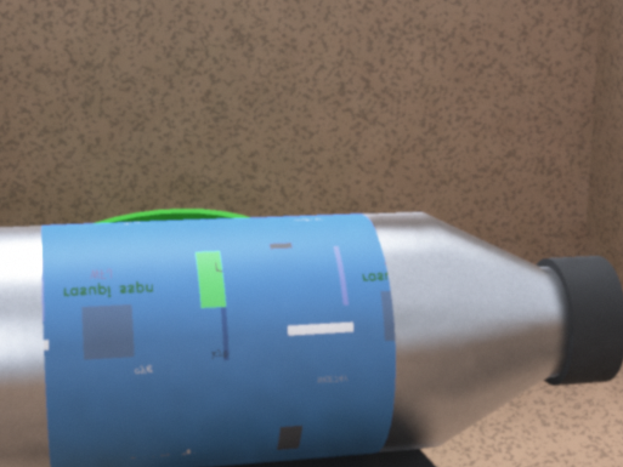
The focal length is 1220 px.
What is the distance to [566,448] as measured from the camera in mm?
434

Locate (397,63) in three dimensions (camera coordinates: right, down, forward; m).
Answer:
(0.034, -0.067, 0.477)

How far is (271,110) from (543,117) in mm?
113

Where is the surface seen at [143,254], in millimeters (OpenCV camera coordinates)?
(-34, 4, 249)

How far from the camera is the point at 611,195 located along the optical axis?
0.49m

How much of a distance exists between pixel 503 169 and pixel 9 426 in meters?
0.31

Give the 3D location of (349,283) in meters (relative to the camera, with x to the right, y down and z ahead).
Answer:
(0.008, 0.010, 0.251)

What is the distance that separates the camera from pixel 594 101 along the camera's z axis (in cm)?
49.8

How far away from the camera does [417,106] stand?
486 millimetres

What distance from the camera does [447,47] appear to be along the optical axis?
47.8 centimetres

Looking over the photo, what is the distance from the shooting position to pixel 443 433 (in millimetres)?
262

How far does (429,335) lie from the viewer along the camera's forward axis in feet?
0.82

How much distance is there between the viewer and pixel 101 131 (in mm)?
469

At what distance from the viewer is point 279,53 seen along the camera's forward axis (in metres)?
0.47
